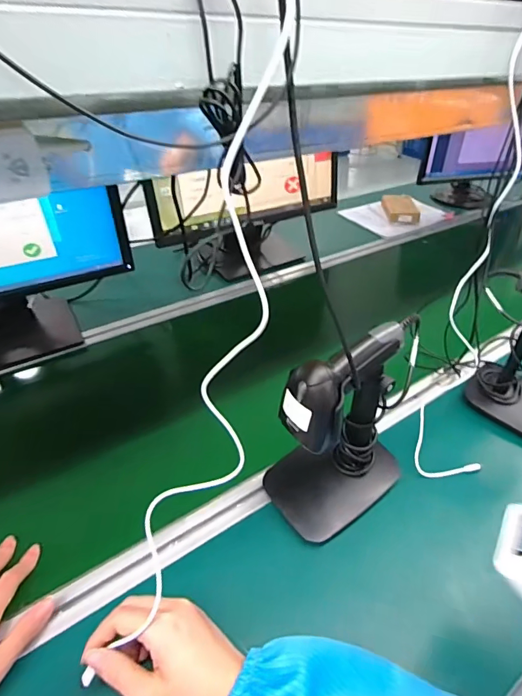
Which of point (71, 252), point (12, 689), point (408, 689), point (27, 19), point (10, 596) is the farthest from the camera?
point (71, 252)

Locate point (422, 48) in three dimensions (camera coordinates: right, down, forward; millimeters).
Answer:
(178, -323, 430)

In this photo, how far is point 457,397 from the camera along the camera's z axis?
657 mm

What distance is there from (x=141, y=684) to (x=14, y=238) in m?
0.666

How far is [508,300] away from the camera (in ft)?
2.343

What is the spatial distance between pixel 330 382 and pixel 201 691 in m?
0.275

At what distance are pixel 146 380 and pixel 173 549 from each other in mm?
535

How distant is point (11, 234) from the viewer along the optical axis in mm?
738

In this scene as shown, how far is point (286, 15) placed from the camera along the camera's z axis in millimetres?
236

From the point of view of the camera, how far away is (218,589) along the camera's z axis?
48.1 centimetres

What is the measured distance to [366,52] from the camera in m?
0.448

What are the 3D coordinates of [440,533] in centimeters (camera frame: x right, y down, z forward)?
(23.4, 23.6, 51.0)

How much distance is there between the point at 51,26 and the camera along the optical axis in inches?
8.98

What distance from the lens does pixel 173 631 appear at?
14.75 inches

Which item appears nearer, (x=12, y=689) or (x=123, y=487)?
(x=12, y=689)

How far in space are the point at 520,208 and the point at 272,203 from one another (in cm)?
109.2

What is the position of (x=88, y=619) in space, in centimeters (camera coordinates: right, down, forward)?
(-16.7, 27.4, 45.4)

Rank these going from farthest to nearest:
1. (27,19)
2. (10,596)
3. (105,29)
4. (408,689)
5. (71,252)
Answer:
(71,252) → (10,596) → (408,689) → (105,29) → (27,19)

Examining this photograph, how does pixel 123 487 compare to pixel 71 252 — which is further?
pixel 71 252

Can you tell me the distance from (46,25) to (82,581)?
0.500 meters

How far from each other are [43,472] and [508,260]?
1.719 metres

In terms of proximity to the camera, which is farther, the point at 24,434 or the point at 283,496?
the point at 24,434

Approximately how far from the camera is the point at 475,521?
51.5 centimetres
